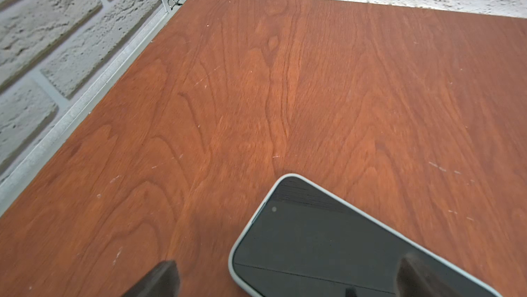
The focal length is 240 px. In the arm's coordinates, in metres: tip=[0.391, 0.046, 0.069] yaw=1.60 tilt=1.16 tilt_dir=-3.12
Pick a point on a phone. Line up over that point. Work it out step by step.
Phone: at (331, 271)
Where the gripper would land: (290, 286)
Error right in the picture ≈ 0.024 m
Error up in the picture ≈ 0.006 m
Picture right, in the arm's axes = (cos(yaw), sin(yaw)) = (cos(1.60), sin(1.60)) = (-0.029, 1.000)
Picture up, in the arm's axes = (-sin(yaw), cos(yaw)) = (-1.000, -0.029)
Move = error right * picture right + error up * picture up = 0.024 * (-0.029, 1.000) + 0.006 * (-1.000, -0.029) = (-0.007, 0.024) m
New position = tip + move = (0.391, 0.046) + (-0.007, 0.024) = (0.384, 0.070) m
Distance to move = sqrt((-0.007)^2 + 0.024^2) = 0.025 m
Already lined up (within 0.02 m)? 0.025 >= 0.02, so no
